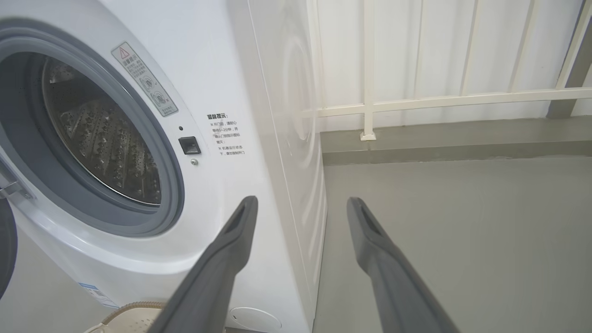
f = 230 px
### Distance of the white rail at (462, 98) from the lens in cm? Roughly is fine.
96 cm

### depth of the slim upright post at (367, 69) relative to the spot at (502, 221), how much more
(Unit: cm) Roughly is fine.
30 cm

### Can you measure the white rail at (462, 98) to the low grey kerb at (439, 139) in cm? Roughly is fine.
19 cm

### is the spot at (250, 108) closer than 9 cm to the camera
no

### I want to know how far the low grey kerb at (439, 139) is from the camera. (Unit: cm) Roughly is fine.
103 cm

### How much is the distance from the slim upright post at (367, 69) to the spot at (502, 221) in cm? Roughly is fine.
74 cm

